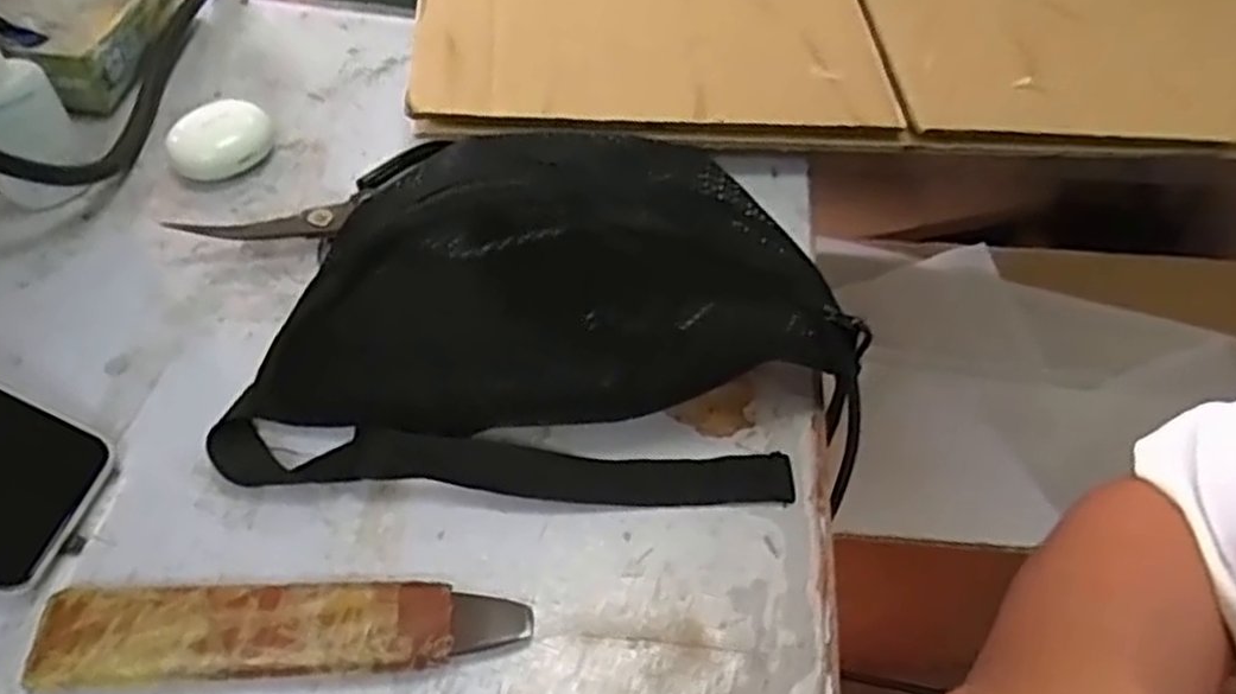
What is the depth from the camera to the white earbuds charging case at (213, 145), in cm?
49.8
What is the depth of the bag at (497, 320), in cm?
39.8
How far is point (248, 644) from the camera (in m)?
0.339
